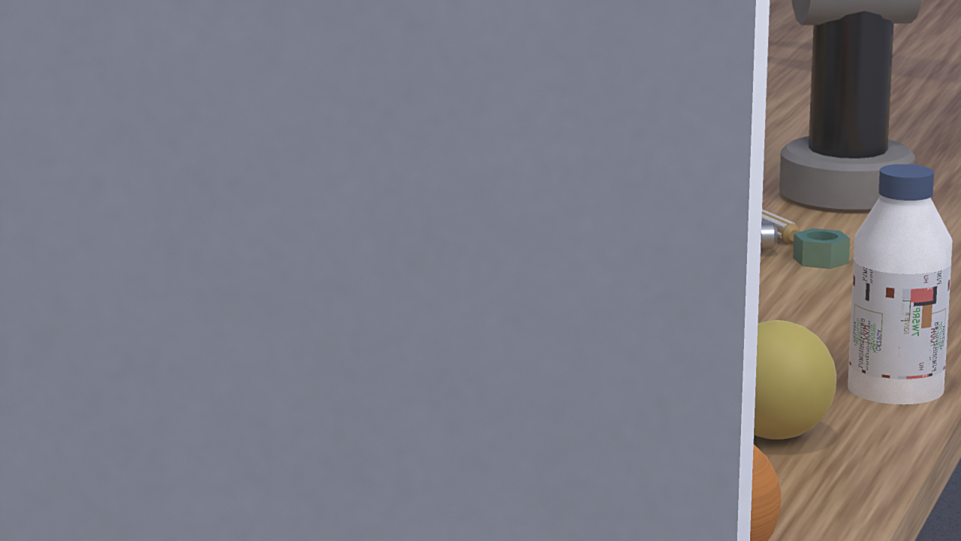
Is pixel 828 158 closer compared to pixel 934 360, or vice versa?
pixel 934 360

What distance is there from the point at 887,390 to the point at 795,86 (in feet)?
2.552

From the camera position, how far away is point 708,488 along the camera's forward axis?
107.4cm

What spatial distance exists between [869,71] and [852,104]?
0.026 m

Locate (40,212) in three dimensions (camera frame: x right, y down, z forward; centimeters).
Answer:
(-17.2, -2.3, 113.8)

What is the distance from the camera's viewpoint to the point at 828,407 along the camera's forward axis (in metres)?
1.556

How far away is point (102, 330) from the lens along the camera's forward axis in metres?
1.143

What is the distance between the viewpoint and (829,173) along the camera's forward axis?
1.997 m

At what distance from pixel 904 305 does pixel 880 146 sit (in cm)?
42.2

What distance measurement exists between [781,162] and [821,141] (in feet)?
0.111

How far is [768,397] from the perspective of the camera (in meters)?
1.537

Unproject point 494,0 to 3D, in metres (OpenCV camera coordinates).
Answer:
(0.005, -0.097, 1.050)

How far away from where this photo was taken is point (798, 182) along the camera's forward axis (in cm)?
201.4

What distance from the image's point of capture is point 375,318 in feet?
3.613

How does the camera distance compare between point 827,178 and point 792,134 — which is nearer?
point 827,178

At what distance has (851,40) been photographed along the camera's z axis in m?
1.987

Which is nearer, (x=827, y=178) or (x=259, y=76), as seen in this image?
(x=259, y=76)
